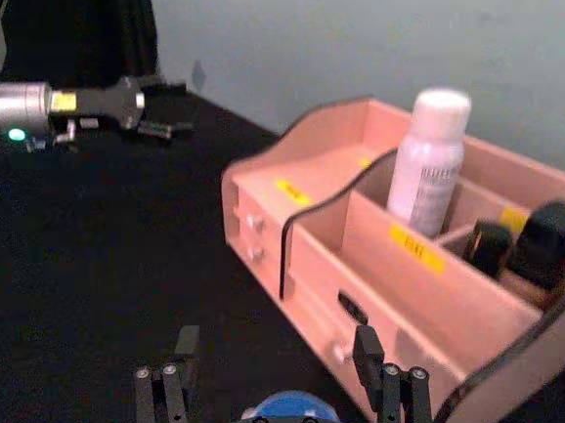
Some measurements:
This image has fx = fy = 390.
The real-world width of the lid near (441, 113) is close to 3.3 centimeters.
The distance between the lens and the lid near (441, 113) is 24.7 centimeters.
